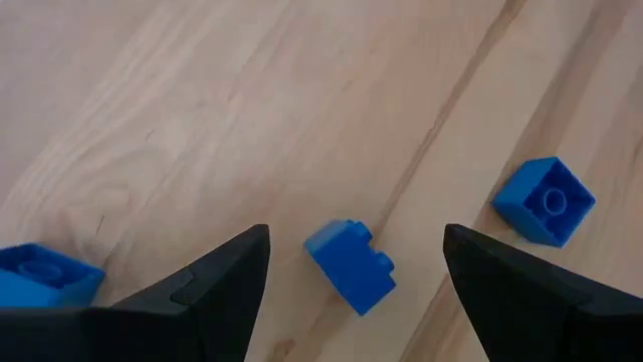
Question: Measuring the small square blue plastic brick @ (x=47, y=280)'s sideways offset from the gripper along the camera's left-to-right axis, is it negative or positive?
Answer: negative

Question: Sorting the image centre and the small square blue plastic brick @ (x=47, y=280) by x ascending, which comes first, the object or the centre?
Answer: the object

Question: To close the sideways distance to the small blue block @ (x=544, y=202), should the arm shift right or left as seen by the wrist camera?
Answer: right

